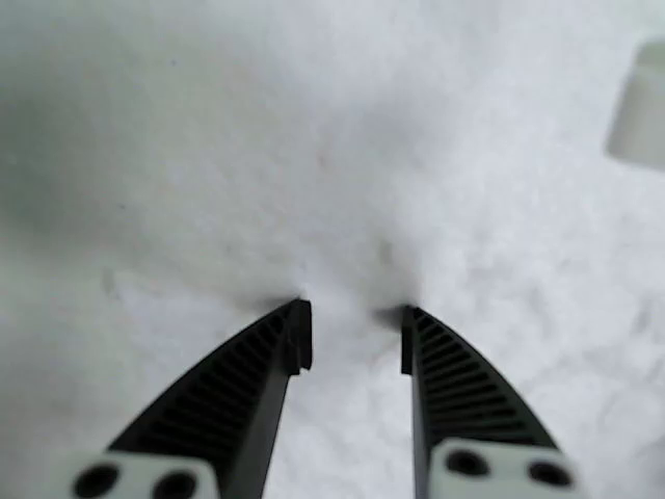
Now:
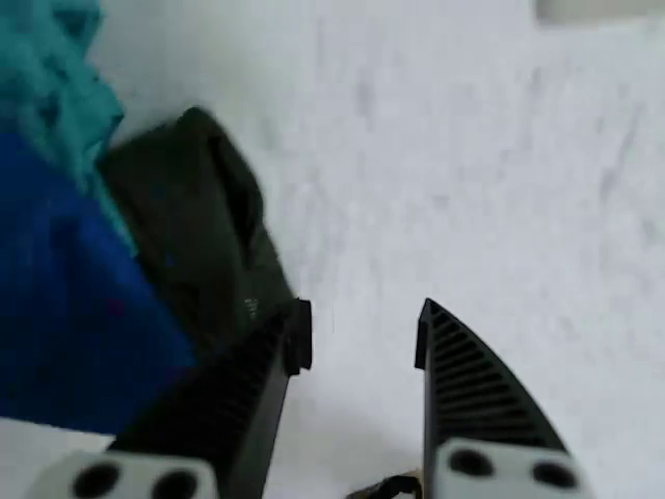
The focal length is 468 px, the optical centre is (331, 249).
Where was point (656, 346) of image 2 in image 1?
out of view
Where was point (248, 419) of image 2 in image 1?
on the gripper
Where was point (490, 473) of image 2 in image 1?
on the gripper
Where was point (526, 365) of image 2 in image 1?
out of view
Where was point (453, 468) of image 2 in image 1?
on the gripper
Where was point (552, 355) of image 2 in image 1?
out of view
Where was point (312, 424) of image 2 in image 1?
out of view
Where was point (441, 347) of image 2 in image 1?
on the gripper
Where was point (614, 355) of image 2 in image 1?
out of view
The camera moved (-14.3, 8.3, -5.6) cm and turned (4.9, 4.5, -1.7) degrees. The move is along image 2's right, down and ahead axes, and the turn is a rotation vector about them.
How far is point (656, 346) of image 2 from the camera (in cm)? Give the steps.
In image 1: out of view, so can't triangulate
Depth by eye ≈ 22.3 cm
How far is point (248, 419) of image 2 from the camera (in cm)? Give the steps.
In image 1: it moves with the camera, so can't triangulate
Depth by eye ≈ 8.9 cm
